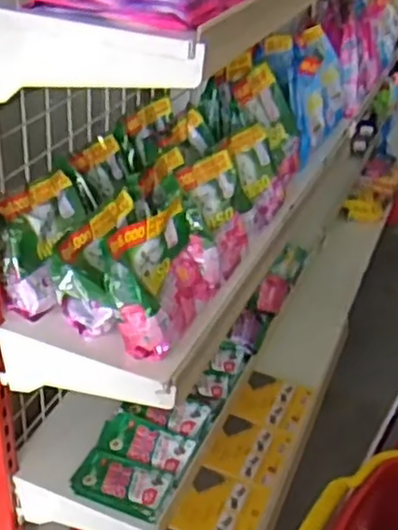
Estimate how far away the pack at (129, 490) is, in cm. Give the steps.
Endpoints: (76, 470), (169, 502)
Real size ≈ 13.2 cm
Size in the image = √((169 - 76)² + (502 - 470)²) = 98 px
Focal length ≈ 700 px
Depth = focal length × real size / size in the image = 700 × 13.2 / 98 = 94.3 cm
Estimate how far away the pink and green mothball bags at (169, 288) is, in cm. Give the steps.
Endpoints: (165, 207), (164, 356)
Real size ≈ 16.9 cm
Size in the image = √((165 - 164)² + (356 - 207)²) = 149 px
Depth = focal length × real size / size in the image = 700 × 16.9 / 149 = 79.4 cm
